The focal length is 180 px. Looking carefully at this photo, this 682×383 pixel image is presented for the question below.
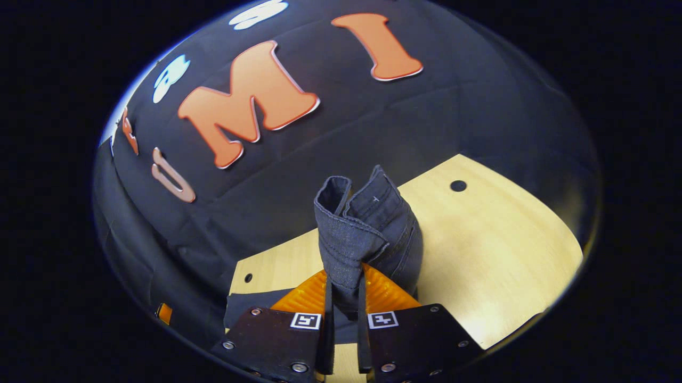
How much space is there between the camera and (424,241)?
367 millimetres

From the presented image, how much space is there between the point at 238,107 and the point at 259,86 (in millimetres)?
77

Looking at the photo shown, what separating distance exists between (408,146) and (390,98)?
0.587ft

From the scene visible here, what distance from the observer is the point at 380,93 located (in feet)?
1.158

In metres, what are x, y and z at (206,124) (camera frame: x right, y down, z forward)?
(-0.368, -0.219, 0.315)

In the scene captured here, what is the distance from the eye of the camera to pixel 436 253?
0.321 meters

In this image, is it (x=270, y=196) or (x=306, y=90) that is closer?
(x=306, y=90)

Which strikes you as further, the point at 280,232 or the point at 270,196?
the point at 280,232

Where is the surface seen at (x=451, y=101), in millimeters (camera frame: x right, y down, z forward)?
(354, -347, 391)

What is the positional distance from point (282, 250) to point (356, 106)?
2.059ft

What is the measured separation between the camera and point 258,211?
21.81 inches

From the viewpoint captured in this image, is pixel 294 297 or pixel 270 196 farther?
pixel 270 196

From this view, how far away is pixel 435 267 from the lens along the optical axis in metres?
0.295

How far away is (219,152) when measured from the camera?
1.259 feet

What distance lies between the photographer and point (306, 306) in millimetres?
79

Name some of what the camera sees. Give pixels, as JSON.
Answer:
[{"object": "bench", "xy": [495, 255]}, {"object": "bunched jeans", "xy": [362, 229]}]

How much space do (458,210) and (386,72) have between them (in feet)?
1.476

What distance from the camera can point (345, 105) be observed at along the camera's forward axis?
364 millimetres
